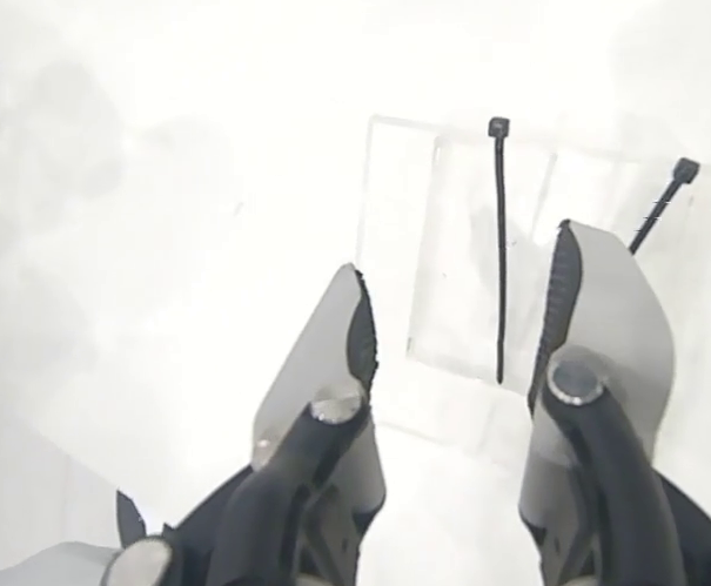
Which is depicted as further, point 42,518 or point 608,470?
point 42,518

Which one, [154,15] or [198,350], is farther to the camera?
[198,350]

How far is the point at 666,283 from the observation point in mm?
150

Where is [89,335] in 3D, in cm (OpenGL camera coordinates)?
(-12.8, -2.1, -30.0)

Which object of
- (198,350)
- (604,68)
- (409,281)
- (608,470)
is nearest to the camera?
(608,470)

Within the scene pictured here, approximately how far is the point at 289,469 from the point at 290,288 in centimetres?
15.6

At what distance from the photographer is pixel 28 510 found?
193.3 cm

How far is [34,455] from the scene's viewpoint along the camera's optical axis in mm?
1819

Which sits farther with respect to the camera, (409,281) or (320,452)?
(409,281)

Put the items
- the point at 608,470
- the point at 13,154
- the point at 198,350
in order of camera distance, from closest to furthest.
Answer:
the point at 608,470 < the point at 198,350 < the point at 13,154

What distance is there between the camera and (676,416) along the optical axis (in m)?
0.16

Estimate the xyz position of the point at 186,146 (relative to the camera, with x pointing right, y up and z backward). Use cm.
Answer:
(-6.6, 6.2, -23.8)

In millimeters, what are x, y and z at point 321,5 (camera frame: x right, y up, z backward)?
(-9, 102, -189)

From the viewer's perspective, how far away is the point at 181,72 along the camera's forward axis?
229mm

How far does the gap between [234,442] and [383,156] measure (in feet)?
0.51

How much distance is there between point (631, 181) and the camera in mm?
148

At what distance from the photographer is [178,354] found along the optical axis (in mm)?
270

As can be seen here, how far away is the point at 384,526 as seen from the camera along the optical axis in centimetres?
23.3

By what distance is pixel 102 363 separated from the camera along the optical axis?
0.30 m

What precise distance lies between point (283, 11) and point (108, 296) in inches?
6.43

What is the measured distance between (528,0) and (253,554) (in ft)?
0.53

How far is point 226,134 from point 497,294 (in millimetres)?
127

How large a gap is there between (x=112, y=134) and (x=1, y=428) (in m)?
1.91
